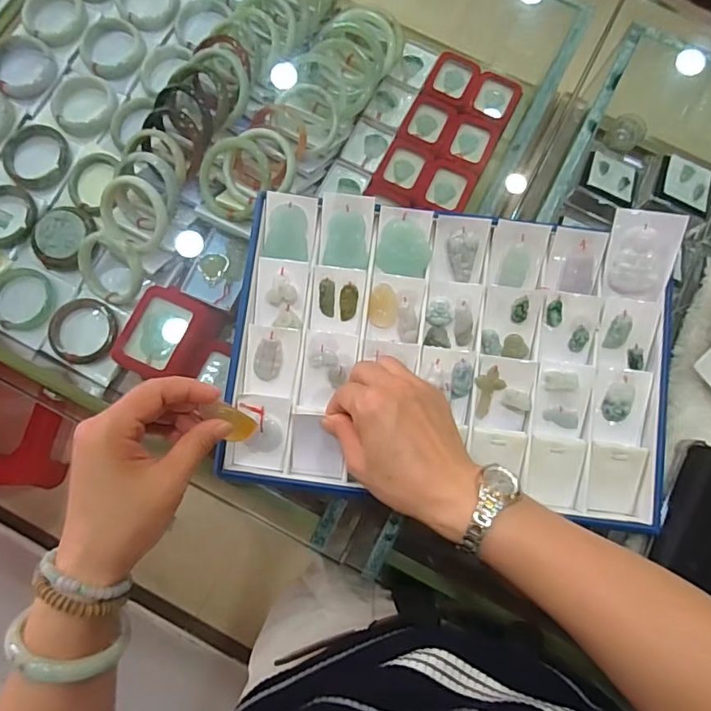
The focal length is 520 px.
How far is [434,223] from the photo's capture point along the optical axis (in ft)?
1.415

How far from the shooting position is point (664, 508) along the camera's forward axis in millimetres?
421

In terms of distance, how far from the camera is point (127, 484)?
11.78 inches

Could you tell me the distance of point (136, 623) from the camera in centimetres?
114.9

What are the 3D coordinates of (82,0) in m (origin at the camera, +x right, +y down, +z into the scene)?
(-0.319, -0.414, 0.607)

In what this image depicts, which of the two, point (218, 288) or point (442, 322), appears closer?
point (442, 322)

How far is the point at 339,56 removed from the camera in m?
0.574

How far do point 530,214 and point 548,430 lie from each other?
7.64 inches

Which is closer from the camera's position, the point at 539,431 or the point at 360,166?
the point at 539,431

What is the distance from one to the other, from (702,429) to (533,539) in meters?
0.230

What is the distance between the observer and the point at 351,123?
597mm

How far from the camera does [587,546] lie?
30.4cm

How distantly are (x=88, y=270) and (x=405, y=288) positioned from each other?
1.125ft

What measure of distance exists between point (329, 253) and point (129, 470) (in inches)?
9.27

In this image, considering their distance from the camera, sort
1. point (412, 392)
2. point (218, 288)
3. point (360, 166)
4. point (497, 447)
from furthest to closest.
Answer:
point (360, 166), point (218, 288), point (497, 447), point (412, 392)

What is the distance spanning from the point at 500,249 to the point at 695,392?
20.0cm

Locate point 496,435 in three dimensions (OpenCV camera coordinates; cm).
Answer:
(11.4, 6.5, 42.2)

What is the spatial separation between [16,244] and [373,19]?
18.00 inches

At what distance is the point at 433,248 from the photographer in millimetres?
437

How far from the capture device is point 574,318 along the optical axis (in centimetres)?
43.1

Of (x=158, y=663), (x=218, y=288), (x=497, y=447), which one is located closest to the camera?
(x=497, y=447)

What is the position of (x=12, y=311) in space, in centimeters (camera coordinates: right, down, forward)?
(-36.3, -4.6, 54.9)

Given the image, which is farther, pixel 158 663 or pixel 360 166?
pixel 158 663
